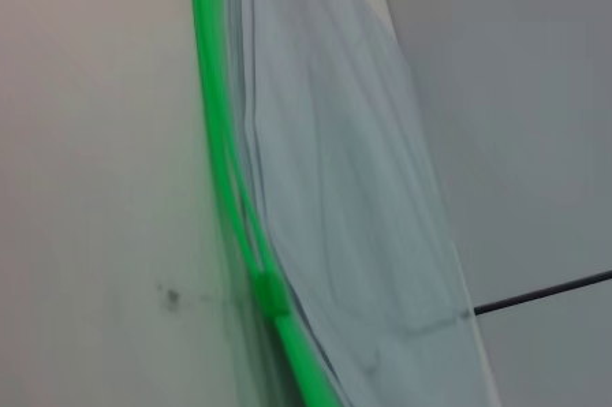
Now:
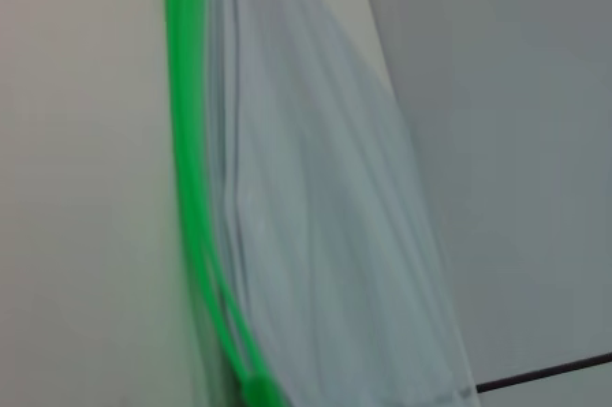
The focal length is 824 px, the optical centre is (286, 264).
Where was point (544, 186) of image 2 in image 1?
[539, 120]
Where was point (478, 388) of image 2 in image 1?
[476, 311]
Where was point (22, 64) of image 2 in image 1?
out of view
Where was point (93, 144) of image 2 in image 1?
[134, 65]
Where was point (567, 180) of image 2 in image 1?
[560, 114]
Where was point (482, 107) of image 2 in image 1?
[481, 46]
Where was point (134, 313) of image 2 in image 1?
[174, 210]
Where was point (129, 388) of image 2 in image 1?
[173, 270]
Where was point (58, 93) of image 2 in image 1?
[104, 20]
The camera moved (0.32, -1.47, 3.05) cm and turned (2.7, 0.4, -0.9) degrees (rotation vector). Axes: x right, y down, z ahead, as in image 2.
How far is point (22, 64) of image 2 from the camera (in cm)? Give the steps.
In image 1: out of view, so can't triangulate
Depth ≈ 17.0 cm
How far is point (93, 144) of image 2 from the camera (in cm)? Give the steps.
In image 1: (134, 65)
Lens distortion: small
Without the rotation = (134, 65) rotated by (-2.7, -0.4, 0.9) degrees = (132, 103)
Parallax in y = 103 - 144 = -41 px
Pixels from centre = 103 - 264 = -161 px
Depth = (focal length × move down - pixels from centre × move ahead) / parallax = (824 × (-1.47) - (-161) × 3.05) / (-41) = (-1211.28 - (-491.05)) / (-41) = -720.23 / (-41) = 17.6 cm
